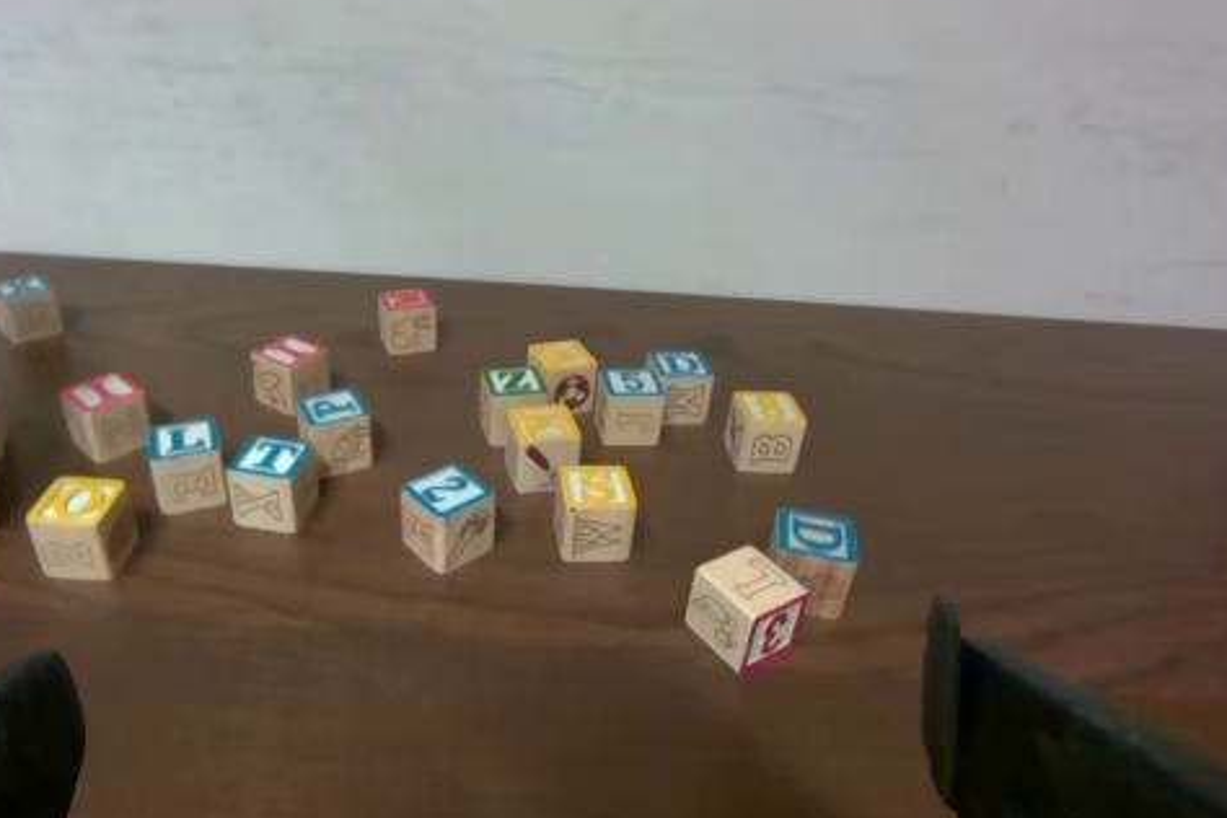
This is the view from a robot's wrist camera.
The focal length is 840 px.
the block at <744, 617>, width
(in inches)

1.7

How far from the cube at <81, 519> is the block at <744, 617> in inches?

9.9

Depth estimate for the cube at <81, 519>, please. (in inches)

12.8

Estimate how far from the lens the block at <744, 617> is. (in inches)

11.6

